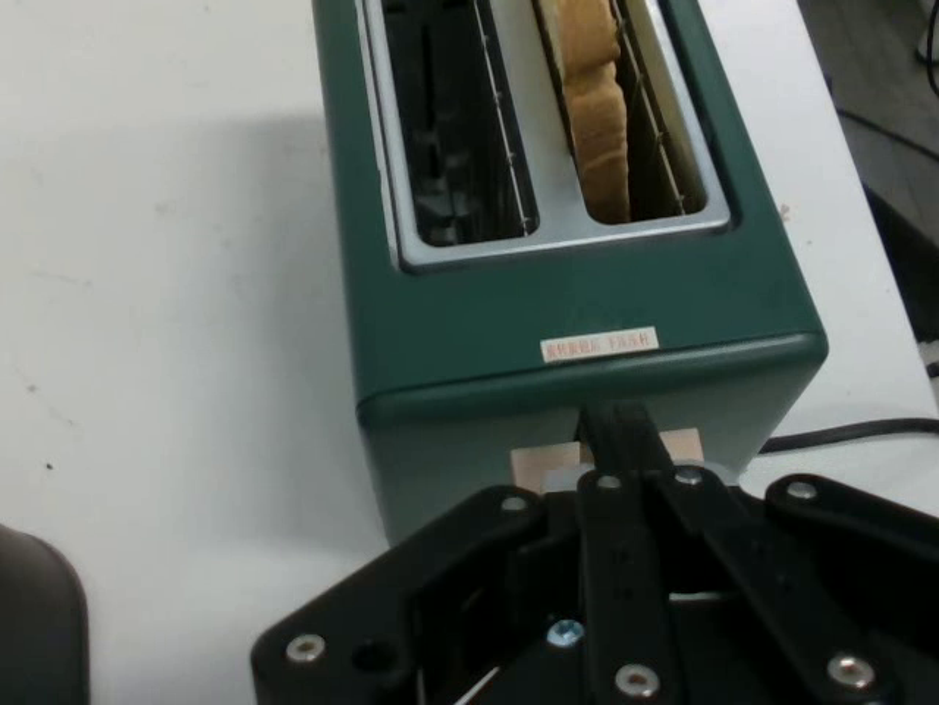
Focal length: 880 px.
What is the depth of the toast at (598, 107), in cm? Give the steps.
Actual size ≈ 1.6 cm
Endpoints: (568, 114), (624, 102)
Apparent size = √((624 − 568)² + (114 − 102)²) = 57 px
Distance = focal length × actual size / apparent size = 880 × 1.6 / 57 = 24.7 cm
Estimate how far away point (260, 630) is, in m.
0.349
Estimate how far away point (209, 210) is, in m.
0.441
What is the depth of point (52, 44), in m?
0.491
